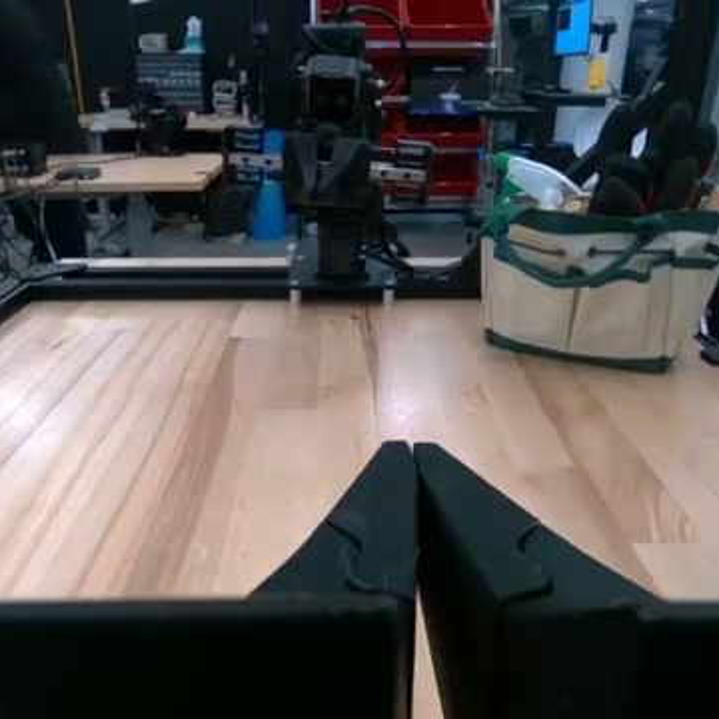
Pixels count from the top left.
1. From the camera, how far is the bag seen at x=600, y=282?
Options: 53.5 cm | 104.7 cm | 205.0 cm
53.5 cm
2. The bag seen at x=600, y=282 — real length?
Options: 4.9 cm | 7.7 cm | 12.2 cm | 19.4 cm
19.4 cm
